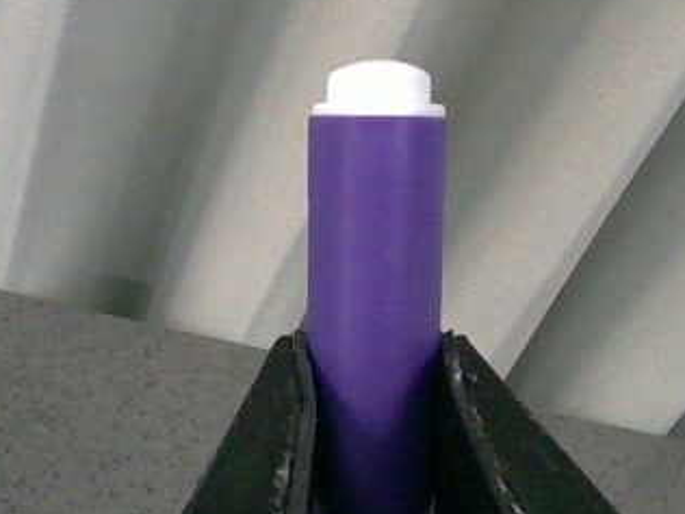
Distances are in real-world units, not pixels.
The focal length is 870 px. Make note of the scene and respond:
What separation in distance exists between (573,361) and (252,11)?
0.916 ft

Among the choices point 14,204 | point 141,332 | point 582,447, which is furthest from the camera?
point 582,447

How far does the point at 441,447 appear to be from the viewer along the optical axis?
3.49 inches

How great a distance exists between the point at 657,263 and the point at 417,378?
42.0cm

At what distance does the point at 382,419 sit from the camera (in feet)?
0.300

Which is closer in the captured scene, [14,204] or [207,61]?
[14,204]

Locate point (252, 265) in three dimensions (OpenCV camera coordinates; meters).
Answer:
(-0.045, 0.004, 0.432)

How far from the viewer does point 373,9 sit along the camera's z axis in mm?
352

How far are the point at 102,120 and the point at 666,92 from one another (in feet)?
0.825

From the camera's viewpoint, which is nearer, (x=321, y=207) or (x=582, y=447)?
(x=321, y=207)

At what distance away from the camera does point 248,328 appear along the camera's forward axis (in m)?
0.453

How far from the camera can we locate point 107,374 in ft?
1.336

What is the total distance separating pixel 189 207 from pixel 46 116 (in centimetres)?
10.4

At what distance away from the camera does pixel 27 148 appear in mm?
366

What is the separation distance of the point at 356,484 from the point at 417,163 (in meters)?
0.034

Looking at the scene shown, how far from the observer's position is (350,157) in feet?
0.292

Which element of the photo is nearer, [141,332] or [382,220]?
[382,220]

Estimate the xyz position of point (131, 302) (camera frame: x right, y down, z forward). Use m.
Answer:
(-0.117, 0.025, 0.476)

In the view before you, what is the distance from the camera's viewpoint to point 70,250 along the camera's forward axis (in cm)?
42.4

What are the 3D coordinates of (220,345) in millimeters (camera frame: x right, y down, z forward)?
(-65, 46, 459)

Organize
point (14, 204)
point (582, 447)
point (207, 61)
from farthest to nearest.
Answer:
1. point (582, 447)
2. point (207, 61)
3. point (14, 204)

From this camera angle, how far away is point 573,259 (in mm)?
447

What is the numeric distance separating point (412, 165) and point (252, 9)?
0.329 metres
